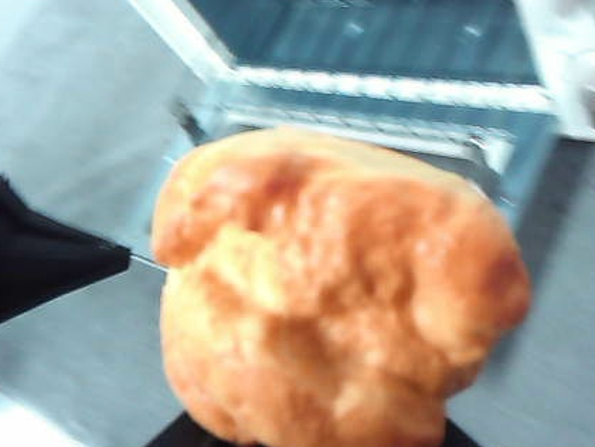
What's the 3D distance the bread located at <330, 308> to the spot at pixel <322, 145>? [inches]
1.0 in.
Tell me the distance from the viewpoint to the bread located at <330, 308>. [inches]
3.0 in.
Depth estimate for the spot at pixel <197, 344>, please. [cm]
7.7 cm.
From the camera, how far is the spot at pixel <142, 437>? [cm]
43.8 cm.
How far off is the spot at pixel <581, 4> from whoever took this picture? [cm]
25.3 cm.
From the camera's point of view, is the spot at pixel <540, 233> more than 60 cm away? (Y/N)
N.
